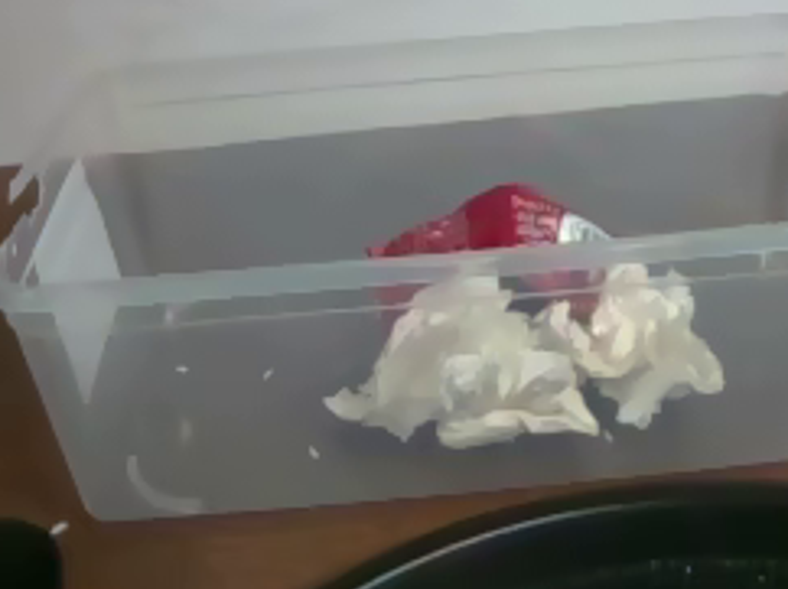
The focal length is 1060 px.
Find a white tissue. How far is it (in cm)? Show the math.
Position in the image: (643, 353)
Edges: (591, 374), (692, 313)
Size in pixels = √((692 - 591)² + (374 - 313)²) = 118 px
Real size ≈ 3.5 cm
Depth = focal length · real size / size in pixels = 1060 · 3.5 / 118 = 31.4 cm
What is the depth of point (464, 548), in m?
0.31
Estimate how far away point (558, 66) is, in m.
0.45
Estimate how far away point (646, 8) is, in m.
0.60
